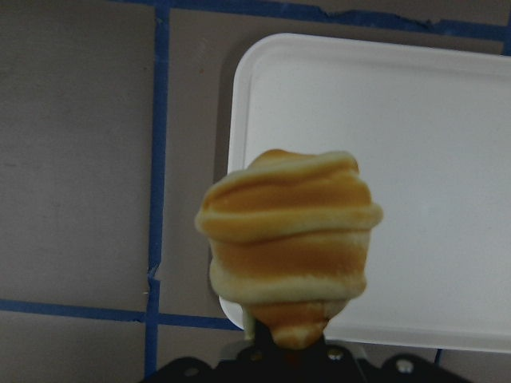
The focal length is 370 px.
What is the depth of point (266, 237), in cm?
13.2
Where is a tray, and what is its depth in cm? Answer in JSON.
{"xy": [421, 115], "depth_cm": 26.4}
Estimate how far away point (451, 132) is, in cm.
26.7
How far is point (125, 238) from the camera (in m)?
0.29
